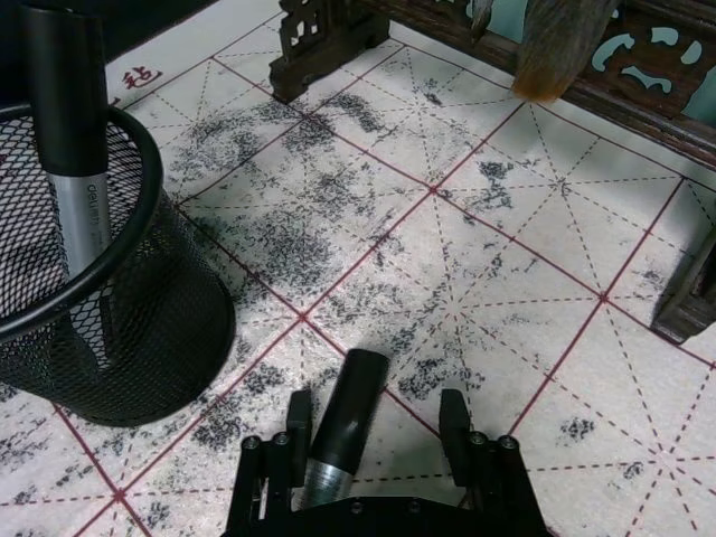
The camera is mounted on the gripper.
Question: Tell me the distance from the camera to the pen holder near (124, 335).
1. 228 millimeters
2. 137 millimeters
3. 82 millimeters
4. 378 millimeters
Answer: 2

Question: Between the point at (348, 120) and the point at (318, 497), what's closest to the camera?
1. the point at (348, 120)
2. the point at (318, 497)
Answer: 2

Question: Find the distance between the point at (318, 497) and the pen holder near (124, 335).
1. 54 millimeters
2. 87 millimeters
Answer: 2

